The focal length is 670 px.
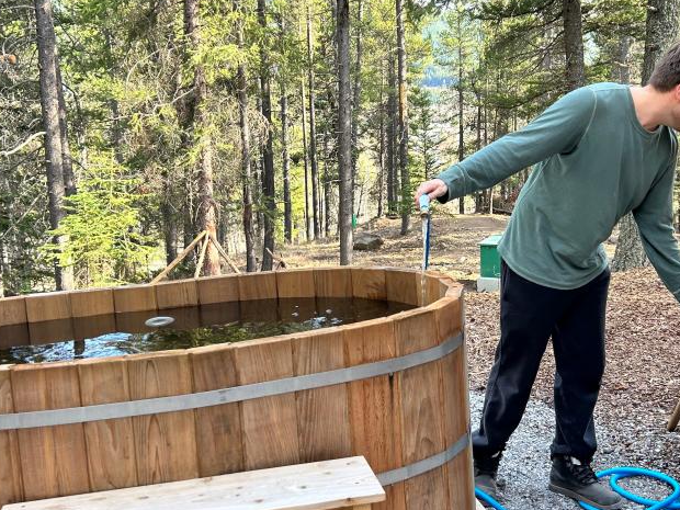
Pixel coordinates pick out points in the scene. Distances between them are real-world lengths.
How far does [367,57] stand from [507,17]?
13.9 m

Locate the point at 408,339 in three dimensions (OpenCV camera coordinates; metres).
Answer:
(0.21, 0.26, 2.06)

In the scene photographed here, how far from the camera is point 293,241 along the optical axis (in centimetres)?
2558

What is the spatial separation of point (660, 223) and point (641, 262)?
6263 mm

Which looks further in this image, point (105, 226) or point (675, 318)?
point (105, 226)

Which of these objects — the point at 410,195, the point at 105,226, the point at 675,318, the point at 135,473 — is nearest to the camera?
the point at 135,473

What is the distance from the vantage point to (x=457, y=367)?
230 cm

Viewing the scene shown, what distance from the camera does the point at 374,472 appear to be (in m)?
2.04

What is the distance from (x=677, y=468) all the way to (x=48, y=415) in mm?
3092

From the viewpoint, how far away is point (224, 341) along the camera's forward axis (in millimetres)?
2820

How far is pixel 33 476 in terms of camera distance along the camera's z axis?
1805 millimetres

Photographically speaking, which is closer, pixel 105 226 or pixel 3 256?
pixel 105 226

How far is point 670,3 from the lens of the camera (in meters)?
7.42

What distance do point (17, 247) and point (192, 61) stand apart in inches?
195

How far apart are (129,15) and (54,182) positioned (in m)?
3.45

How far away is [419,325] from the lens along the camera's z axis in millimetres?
2080

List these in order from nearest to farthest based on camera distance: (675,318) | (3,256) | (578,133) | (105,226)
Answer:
(578,133) < (675,318) < (105,226) < (3,256)

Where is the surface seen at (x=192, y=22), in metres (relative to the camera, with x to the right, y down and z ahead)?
(-2.40, -3.80, 10.95)

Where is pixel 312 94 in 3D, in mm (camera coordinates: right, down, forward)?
(-987, -5741, 23867)

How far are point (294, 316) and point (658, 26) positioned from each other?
253 inches

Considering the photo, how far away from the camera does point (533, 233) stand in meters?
2.76

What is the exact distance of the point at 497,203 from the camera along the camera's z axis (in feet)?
94.4
